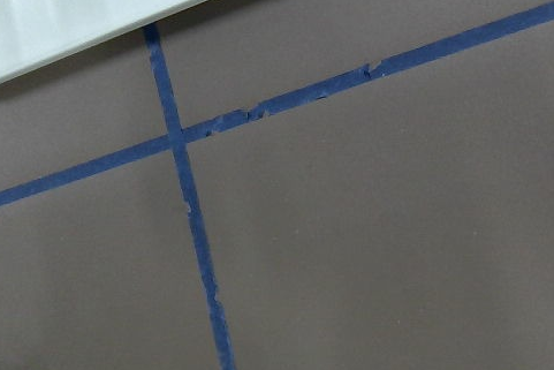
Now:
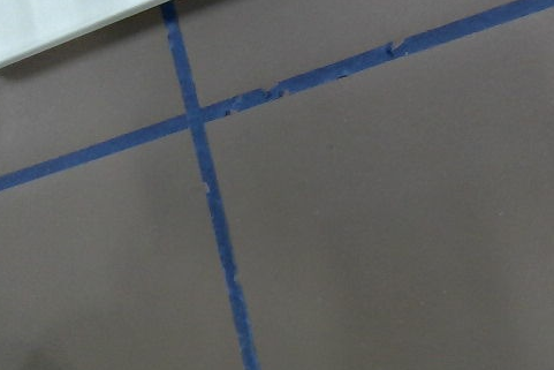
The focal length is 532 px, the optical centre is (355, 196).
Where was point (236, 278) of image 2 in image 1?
[217, 297]
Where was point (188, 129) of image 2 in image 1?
[170, 150]
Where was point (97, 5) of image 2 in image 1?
[80, 27]
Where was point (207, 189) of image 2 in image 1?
[189, 209]
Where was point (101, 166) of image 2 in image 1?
[84, 186]
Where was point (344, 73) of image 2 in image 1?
[323, 94]
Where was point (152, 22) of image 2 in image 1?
[135, 43]
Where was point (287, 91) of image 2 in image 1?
[267, 112]
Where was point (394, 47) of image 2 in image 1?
[371, 69]
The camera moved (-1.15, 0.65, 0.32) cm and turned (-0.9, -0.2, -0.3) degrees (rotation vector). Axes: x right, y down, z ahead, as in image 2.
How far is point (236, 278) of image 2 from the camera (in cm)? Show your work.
Same point in image 1: (217, 297)
Lens distortion: small
With the camera's turn undone = (217, 297) rotated by (0.9, 0.2, 0.3) degrees = (219, 288)
Disparity in x = 219 - 236 = -17 px
Pixels from centre = 219 - 355 = -136 px
Depth = (focal length * move right - pixels from centre * move ahead) / disparity = (532 * (-1.15) - (-136) * 0.32) / (-17) = (-611.8 - (-43.52)) / (-17) = -568.28 / (-17) = 33.4 cm
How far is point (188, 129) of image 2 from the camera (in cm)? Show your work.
Same point in image 1: (170, 150)
Lens distortion: small
With the camera's turn undone = (170, 150) rotated by (0.9, 0.2, 0.3) degrees = (172, 141)
Disparity in x = 172 - 188 = -16 px
Pixels from centre = 172 - 355 = -183 px
Depth = (focal length * move right - pixels from centre * move ahead) / disparity = (532 * (-1.15) - (-183) * 0.32) / (-16) = (-611.8 - (-58.56)) / (-16) = -553.24 / (-16) = 34.6 cm
